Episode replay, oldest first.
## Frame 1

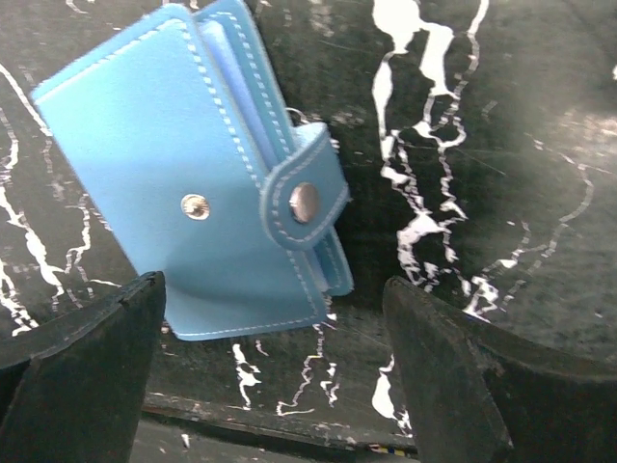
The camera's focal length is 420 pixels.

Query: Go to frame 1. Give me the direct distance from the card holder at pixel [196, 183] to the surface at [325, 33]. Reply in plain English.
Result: Best guess: 0.058 meters.
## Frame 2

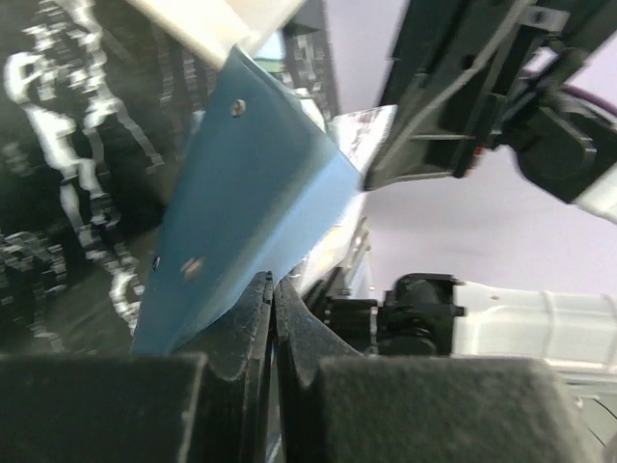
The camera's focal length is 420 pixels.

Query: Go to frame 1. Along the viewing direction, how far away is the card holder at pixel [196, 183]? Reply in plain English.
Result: Around 0.125 meters.
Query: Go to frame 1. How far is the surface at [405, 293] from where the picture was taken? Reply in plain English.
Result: 0.130 meters or so.
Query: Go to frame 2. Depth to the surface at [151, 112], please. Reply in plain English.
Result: About 0.232 meters from the camera.
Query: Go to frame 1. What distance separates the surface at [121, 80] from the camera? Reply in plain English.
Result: 0.114 meters or so.
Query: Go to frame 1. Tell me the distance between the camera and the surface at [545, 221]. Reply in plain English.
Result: I'd estimate 0.133 meters.
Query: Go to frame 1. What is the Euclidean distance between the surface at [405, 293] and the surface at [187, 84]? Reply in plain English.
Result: roughly 0.088 meters
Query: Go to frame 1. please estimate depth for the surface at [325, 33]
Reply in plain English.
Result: Estimated at 0.120 meters.
